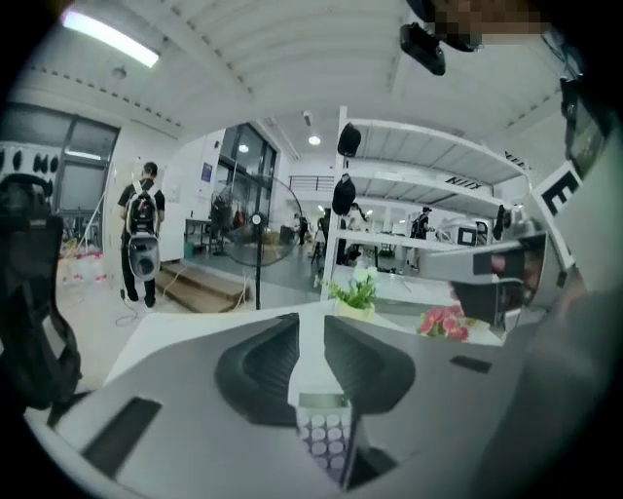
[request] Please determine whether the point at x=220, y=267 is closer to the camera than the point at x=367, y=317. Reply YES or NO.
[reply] NO
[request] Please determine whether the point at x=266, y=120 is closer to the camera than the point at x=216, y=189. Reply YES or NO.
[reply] NO
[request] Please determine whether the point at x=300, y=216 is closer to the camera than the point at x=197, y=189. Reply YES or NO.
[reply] YES
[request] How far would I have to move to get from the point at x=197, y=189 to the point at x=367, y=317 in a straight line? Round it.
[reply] about 3.9 m
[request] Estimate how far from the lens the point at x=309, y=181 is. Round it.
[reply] about 7.0 m
